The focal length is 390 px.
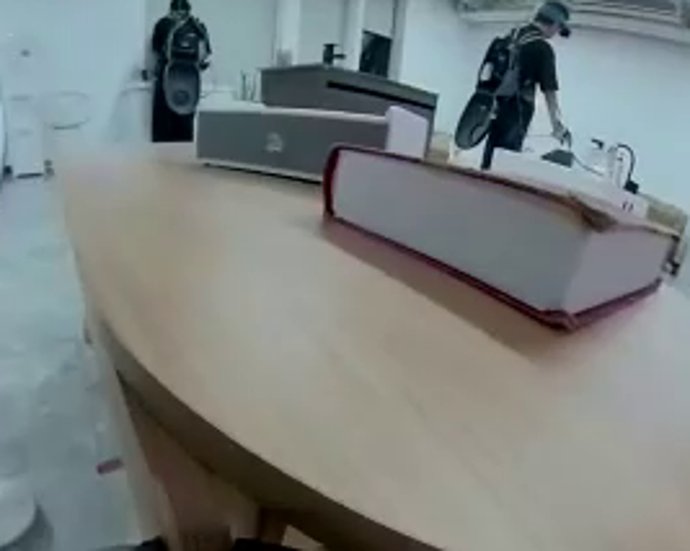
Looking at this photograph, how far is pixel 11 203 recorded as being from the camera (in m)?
1.861

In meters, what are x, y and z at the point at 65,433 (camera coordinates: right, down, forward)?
(-0.472, 0.267, 0.517)

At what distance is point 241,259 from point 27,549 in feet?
1.718

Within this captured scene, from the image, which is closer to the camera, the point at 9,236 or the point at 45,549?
the point at 45,549

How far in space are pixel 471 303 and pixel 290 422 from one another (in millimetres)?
119

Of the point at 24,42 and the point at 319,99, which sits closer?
the point at 319,99

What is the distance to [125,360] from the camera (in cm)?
10.8

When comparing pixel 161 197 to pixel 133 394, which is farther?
pixel 161 197

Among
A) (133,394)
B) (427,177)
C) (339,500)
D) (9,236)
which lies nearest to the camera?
(339,500)

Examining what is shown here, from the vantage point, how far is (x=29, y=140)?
273.2 centimetres

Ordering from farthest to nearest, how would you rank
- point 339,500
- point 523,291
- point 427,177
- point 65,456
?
point 65,456 > point 427,177 > point 523,291 > point 339,500

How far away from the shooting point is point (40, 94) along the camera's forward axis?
8.913 feet

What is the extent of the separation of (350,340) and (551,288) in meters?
0.103

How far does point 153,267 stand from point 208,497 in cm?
10.5

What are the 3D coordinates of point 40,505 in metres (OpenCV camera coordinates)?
(-0.423, 0.330, 0.378)

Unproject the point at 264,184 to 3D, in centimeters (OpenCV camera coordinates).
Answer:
(-7.6, -9.1, 39.0)

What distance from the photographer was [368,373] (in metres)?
0.114

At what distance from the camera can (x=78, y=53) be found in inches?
112.97

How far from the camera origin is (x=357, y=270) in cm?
19.4

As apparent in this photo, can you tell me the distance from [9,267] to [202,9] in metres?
3.762

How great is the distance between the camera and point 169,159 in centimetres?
53.7

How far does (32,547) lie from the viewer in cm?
31.9

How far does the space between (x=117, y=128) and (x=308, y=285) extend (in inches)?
158.54
